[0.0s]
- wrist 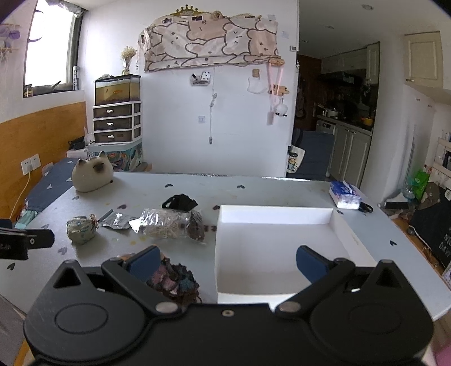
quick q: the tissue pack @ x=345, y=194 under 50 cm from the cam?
no

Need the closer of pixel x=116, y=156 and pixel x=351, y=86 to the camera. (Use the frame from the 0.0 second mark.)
pixel x=116, y=156

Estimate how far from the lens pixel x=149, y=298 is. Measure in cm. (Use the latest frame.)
5.9 cm

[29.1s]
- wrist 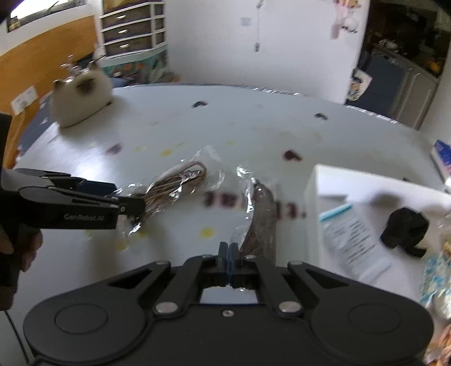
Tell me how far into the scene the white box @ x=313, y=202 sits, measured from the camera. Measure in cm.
20.4 cm

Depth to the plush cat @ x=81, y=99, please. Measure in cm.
34.7 cm

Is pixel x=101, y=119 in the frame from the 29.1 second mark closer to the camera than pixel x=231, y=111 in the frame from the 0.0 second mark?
yes

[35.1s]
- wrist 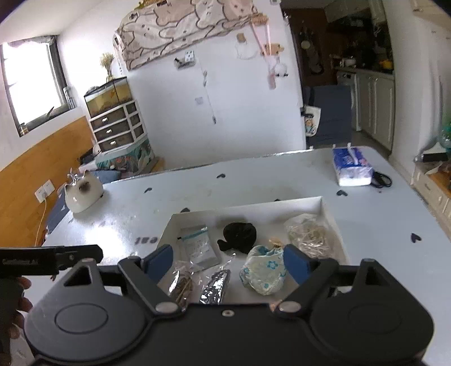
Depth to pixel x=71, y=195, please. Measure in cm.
63.7 cm

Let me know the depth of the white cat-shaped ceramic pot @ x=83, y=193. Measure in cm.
65.9 cm

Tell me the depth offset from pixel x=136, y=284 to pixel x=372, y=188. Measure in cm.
36.6 cm

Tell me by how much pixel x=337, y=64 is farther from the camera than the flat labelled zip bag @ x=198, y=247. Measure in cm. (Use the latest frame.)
210.5 cm

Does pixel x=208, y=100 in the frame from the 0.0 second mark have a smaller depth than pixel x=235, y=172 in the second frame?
no

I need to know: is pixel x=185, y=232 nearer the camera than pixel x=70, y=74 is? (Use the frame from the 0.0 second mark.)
yes

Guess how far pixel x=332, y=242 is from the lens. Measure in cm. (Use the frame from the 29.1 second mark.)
21.0 cm

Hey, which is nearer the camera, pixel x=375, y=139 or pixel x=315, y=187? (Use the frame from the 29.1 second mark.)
pixel x=315, y=187

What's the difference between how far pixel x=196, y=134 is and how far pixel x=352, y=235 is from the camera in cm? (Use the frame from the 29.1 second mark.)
12.0 cm

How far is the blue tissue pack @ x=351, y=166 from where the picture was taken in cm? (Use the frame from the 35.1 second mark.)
43.7 cm

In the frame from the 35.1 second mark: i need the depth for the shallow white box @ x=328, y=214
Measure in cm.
35.1 cm

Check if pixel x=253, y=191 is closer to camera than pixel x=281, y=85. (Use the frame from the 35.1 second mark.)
yes

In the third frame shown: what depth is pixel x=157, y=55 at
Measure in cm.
111.2 cm

